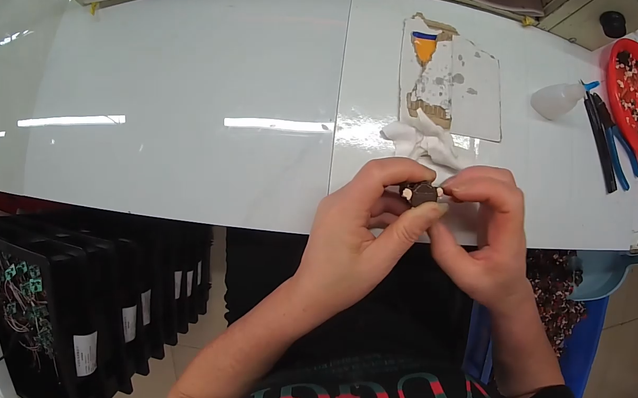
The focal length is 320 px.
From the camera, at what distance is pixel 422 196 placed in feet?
0.697

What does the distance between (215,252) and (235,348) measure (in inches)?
32.29

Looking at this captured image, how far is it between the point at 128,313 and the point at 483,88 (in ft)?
2.193

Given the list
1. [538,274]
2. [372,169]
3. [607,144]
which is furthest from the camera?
[538,274]

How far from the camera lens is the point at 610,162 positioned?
26.3cm

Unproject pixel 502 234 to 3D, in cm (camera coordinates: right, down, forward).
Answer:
(12.3, 2.4, 19.2)

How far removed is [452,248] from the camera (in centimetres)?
22.3

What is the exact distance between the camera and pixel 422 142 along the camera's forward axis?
26.6 centimetres

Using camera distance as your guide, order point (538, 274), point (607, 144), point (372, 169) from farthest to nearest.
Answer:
point (538, 274) → point (607, 144) → point (372, 169)

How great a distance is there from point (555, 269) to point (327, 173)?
2.235 ft

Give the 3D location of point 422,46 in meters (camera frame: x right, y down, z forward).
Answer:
(0.095, -0.146, 0.271)

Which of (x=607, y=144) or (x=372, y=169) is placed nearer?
(x=372, y=169)

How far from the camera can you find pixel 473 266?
0.217 meters

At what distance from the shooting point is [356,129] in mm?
279

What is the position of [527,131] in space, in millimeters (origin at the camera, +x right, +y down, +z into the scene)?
(210, -71, 275)

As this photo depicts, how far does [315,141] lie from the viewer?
0.281 metres

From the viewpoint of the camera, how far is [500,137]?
27.4cm

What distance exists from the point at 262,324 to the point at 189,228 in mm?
632

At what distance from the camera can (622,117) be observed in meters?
0.249

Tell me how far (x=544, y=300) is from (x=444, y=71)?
65.6 cm

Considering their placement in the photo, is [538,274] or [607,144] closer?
[607,144]

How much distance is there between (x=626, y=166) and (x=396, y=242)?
1.116 feet
